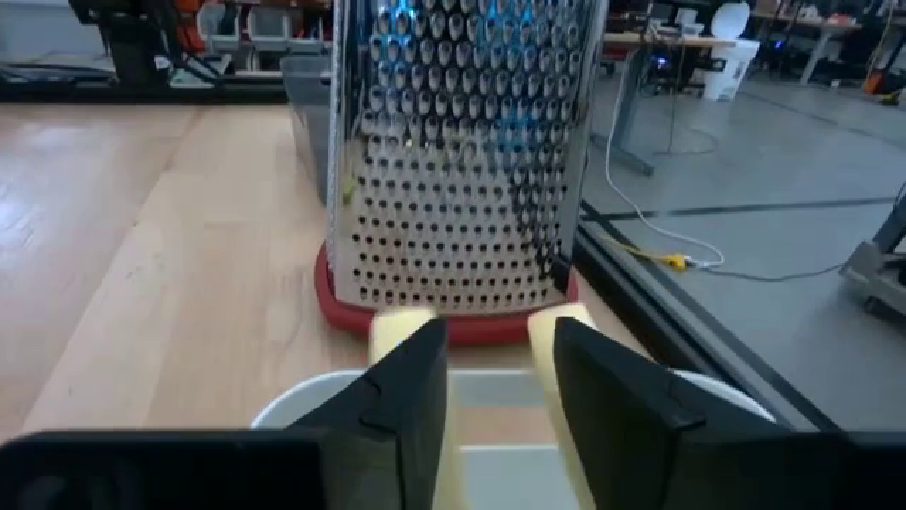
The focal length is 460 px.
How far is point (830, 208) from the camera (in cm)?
254.5
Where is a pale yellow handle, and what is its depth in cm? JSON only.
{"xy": [542, 320], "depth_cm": 12.6}
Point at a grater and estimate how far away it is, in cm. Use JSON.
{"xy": [460, 94], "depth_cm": 19.2}
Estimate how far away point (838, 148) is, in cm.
348.7
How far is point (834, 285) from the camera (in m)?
1.884
